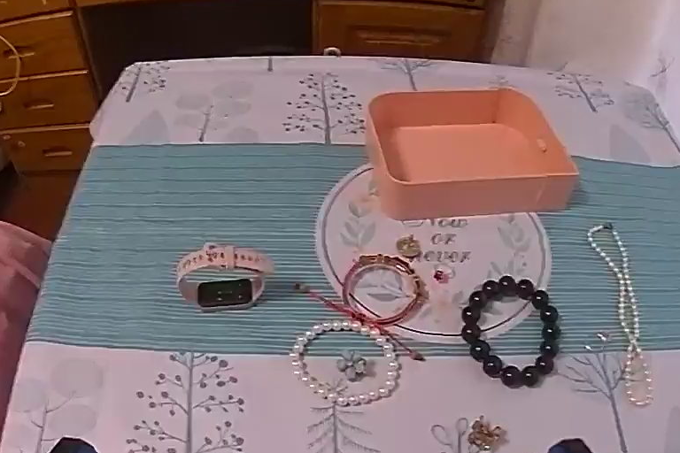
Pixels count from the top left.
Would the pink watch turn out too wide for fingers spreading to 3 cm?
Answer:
yes
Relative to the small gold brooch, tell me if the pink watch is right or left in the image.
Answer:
left
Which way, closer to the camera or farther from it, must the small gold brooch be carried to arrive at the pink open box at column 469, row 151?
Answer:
farther
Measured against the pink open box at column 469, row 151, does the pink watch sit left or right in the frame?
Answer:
left
